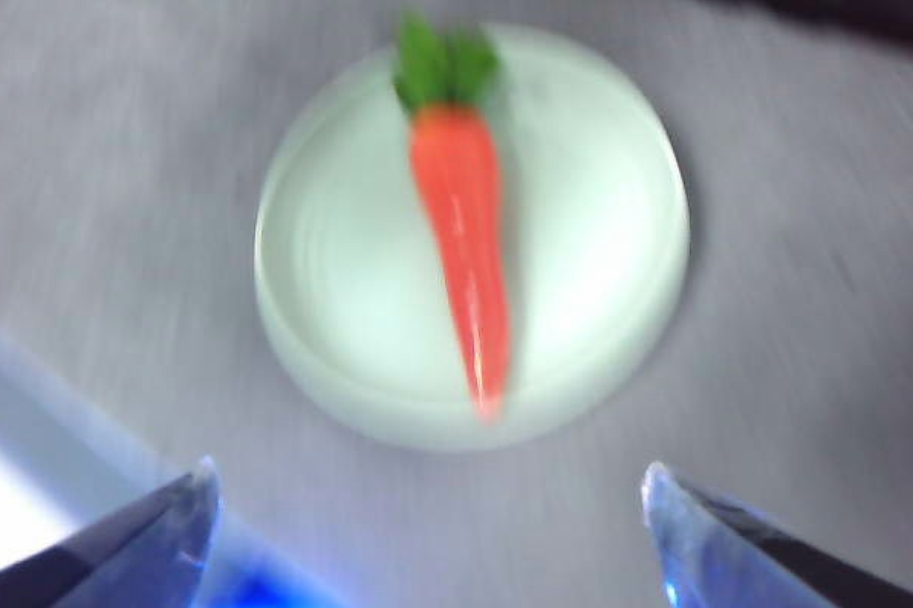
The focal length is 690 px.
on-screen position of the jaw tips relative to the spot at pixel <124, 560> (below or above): Above
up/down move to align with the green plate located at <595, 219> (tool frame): Up by 0.013 meters
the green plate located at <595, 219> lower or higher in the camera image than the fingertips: Higher
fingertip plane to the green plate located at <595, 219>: 0.207 meters
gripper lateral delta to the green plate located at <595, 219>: Right by 0.075 meters
